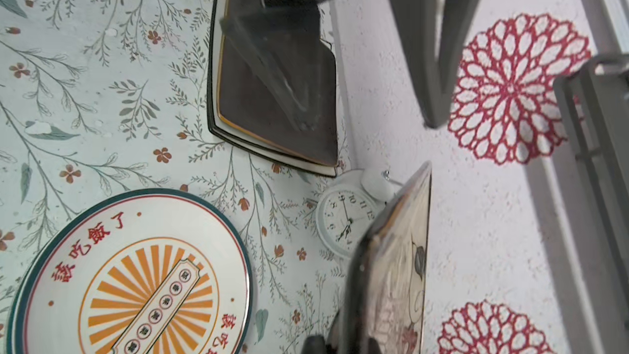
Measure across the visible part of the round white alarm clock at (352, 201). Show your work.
True size ≈ 13.2 cm
Opposite edges: (323, 243), (376, 168)
Size in pixels = √((376 − 323)² + (243 − 168)²) = 92 px
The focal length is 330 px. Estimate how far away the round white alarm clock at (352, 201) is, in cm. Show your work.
Distance from the camera = focal length × true size / size in pixels = 330 × 13.2 / 92 = 47.3 cm
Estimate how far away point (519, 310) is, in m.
0.46
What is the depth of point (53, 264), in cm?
23.9
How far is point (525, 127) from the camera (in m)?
0.48
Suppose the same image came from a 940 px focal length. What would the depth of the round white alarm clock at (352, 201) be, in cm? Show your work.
Distance from the camera = focal length × true size / size in pixels = 940 × 13.2 / 92 = 134.9 cm
